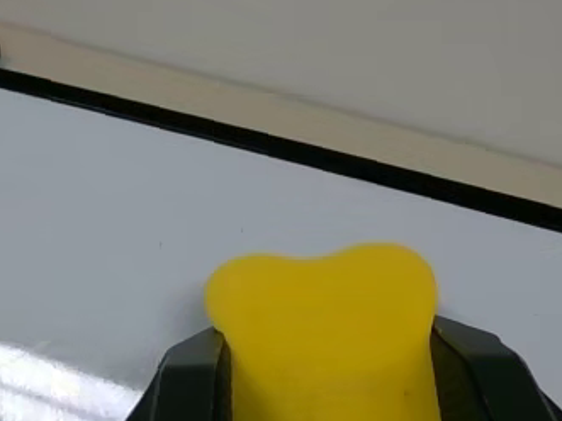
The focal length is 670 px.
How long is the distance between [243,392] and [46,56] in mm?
99

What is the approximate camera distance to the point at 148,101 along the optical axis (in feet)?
0.47

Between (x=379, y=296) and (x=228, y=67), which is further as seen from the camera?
(x=228, y=67)

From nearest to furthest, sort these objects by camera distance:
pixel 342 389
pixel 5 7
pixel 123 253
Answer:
pixel 342 389 < pixel 123 253 < pixel 5 7

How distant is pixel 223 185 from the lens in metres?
0.13

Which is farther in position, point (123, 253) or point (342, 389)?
point (123, 253)

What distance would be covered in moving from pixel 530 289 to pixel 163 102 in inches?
3.22

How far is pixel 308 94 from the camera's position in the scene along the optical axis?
0.517 ft

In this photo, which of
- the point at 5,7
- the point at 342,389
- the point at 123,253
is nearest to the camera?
the point at 342,389

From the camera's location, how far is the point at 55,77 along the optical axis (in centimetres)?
14.8

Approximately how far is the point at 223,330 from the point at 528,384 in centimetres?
4.2

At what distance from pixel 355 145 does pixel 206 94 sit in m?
0.03

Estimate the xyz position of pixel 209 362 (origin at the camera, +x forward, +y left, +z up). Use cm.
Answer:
(8.4, 0.9, -1.9)

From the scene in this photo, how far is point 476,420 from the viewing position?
2.92 inches

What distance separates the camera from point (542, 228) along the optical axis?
12.4 centimetres

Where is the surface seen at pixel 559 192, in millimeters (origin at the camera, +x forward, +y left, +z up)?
(132, -54, 3)

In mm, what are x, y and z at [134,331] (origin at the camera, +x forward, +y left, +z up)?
(118, 26, -22)

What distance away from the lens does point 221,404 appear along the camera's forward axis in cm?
8.0

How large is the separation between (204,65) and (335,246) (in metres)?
0.06

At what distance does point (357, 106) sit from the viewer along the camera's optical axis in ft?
0.51

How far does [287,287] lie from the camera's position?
0.10 metres

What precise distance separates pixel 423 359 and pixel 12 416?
2.80 inches

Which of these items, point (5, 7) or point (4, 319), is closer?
point (4, 319)
